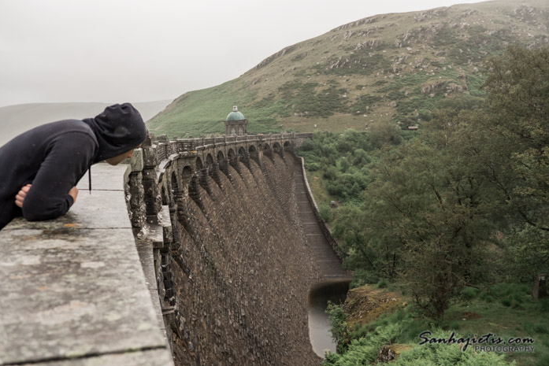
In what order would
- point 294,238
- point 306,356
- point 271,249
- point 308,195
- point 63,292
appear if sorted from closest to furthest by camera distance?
point 63,292 < point 306,356 < point 271,249 < point 294,238 < point 308,195

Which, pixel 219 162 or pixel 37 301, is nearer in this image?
pixel 37 301

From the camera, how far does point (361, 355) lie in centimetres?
1524

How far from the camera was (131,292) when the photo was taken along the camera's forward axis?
2118mm

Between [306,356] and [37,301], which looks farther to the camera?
[306,356]

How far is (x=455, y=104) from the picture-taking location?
60.1 metres

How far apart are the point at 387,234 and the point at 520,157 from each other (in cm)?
1066

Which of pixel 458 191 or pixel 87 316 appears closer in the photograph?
pixel 87 316

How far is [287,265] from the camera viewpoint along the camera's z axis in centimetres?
3222

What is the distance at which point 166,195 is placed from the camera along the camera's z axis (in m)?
13.6

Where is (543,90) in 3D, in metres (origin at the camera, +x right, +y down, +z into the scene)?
(11.28, -3.91, 15.91)

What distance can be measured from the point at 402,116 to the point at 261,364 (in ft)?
203

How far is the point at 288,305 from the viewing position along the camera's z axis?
91.9 feet

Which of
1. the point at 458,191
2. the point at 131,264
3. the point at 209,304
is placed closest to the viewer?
the point at 131,264

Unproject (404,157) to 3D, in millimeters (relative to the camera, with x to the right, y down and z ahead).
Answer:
(10660, -2134, 31059)

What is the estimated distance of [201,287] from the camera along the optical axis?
1550cm

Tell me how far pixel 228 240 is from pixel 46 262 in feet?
67.1

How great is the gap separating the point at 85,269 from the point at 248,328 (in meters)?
18.3

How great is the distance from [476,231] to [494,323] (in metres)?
4.32

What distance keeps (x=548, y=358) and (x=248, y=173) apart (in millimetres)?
27028

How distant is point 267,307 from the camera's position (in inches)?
934

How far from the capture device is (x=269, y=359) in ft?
65.8

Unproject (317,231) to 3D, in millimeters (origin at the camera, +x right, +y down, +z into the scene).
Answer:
(4969, 5618, 44256)
